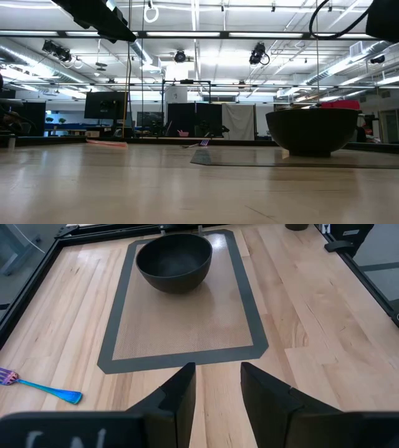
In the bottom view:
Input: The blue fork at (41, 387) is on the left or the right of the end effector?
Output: Left
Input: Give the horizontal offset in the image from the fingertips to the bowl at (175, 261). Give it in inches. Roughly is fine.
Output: Left by 3 in
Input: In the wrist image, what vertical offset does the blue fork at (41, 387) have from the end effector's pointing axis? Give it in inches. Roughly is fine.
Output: Down by 5 in
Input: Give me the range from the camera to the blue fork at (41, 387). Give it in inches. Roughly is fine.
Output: 13 in
